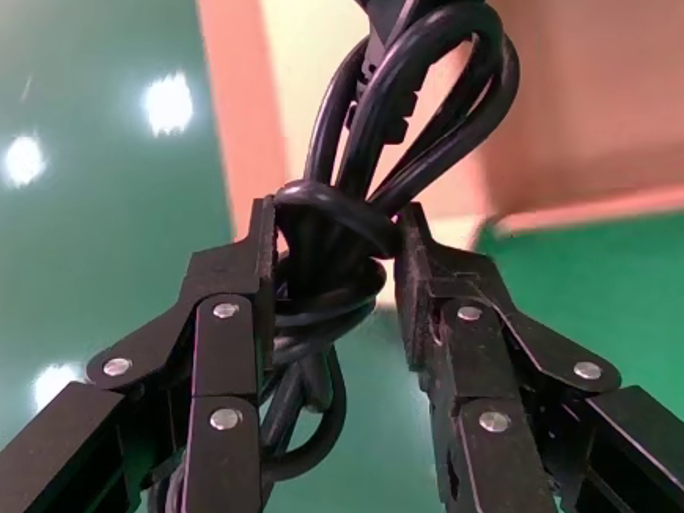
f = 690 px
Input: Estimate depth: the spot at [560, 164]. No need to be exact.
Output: 37cm.
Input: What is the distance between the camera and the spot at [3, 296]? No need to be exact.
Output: 75cm.
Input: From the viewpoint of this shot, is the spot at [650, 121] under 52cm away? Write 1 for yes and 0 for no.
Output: 1
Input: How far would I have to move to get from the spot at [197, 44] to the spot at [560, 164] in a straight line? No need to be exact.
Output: 30cm.
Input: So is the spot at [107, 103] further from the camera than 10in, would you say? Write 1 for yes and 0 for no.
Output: 1
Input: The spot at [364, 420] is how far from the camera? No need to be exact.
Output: 48cm.
